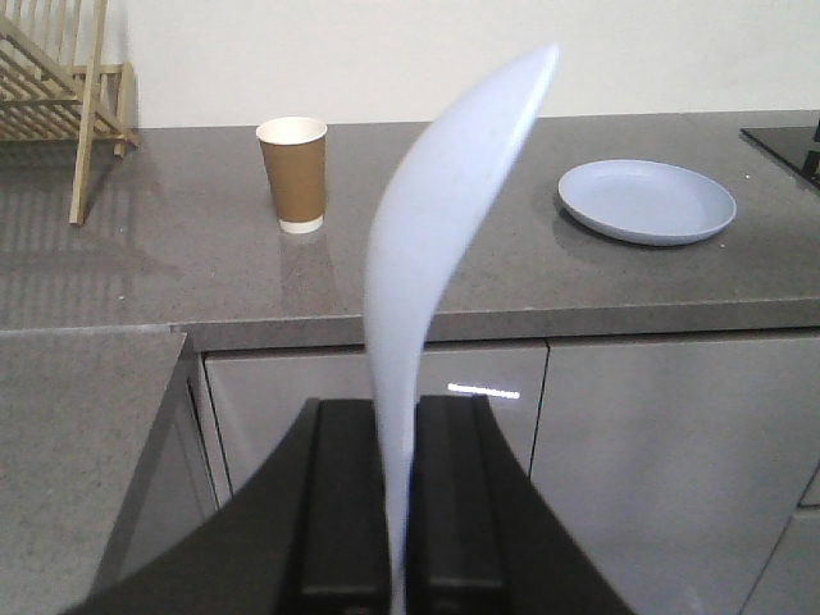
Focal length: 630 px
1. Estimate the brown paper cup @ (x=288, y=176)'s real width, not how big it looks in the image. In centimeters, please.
6.9 centimeters
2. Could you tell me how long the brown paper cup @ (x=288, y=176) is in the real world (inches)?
5.8 inches
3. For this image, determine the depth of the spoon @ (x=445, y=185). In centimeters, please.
10.2 centimeters
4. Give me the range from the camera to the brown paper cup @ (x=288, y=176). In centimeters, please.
76.5 centimeters
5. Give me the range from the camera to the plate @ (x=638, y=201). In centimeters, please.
87.7 centimeters
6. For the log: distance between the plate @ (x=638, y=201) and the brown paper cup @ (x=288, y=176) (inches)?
18.8 inches
